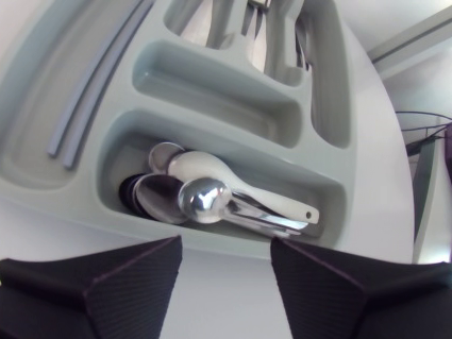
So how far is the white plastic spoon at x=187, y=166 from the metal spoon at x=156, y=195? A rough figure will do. ~3 cm
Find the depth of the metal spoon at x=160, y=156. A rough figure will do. ~15 cm
